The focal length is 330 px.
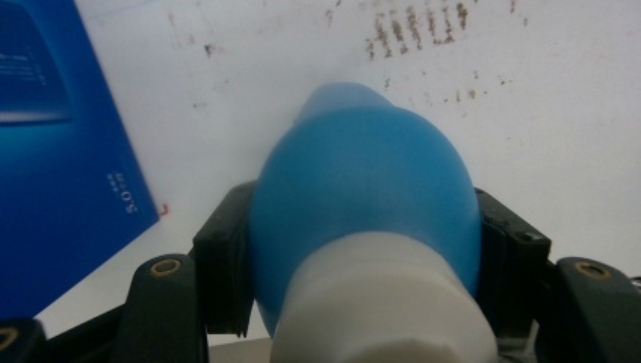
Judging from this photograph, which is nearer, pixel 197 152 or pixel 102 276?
pixel 197 152

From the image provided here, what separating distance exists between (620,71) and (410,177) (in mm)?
263

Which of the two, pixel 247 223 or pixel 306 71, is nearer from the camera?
pixel 247 223

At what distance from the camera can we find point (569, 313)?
0.194ft

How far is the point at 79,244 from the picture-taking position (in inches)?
7.71

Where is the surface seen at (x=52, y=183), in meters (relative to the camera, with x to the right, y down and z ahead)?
(-0.153, 0.001, 0.186)

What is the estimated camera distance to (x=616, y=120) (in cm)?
24.2

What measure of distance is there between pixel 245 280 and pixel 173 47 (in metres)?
0.219

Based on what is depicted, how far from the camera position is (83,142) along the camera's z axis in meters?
0.214

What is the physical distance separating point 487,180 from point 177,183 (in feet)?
0.821

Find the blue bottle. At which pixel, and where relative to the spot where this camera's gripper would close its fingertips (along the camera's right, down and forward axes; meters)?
[363,188], offset (0.000, -0.006, -0.043)

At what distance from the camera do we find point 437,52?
23.3cm

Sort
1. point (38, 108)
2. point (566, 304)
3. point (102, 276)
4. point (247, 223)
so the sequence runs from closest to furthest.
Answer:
1. point (566, 304)
2. point (247, 223)
3. point (38, 108)
4. point (102, 276)

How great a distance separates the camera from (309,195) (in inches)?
2.87

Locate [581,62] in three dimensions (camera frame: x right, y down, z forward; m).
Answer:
(0.185, -0.085, 0.231)

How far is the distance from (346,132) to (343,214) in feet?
0.064

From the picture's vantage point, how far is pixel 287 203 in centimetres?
7.5

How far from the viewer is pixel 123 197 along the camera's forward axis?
240mm

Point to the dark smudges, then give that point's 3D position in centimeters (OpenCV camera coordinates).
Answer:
[414,27], at (6.6, -10.8, 22.9)
